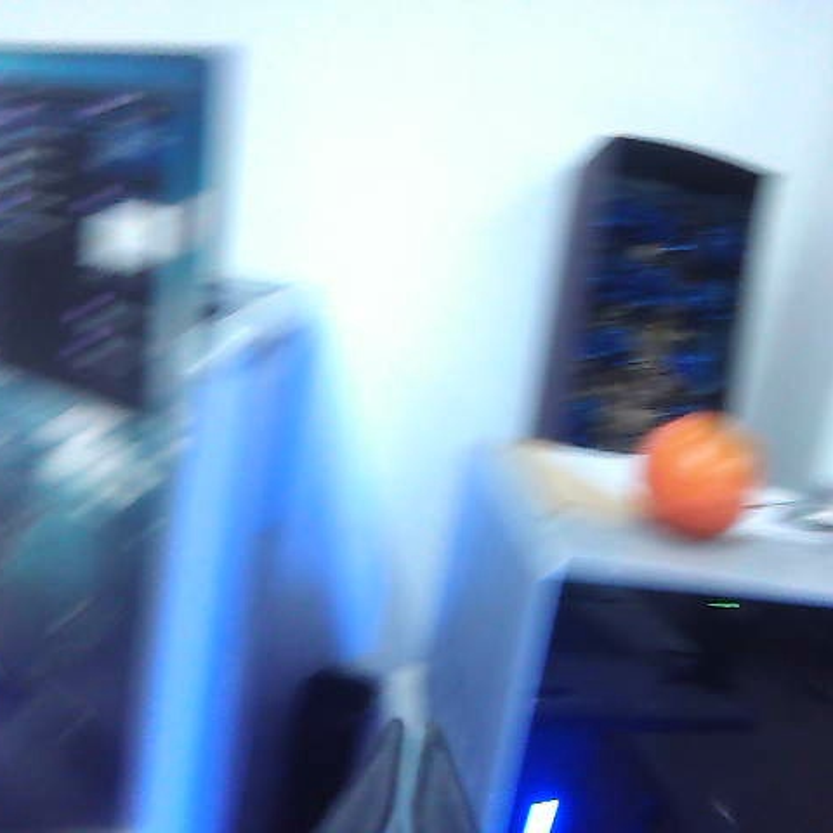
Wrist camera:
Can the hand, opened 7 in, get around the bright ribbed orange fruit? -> yes
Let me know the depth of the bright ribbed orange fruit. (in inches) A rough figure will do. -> 18 in
